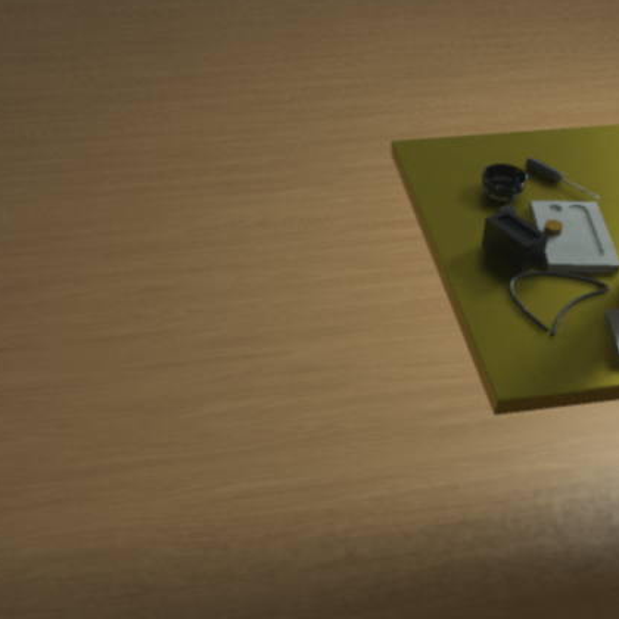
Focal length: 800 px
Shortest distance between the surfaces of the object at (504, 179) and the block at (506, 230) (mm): 84 millimetres
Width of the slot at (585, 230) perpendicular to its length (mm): 30 millimetres
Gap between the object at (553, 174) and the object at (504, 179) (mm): 43 millimetres
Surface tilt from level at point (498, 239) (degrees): 89 deg
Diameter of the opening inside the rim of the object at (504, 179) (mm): 70 millimetres
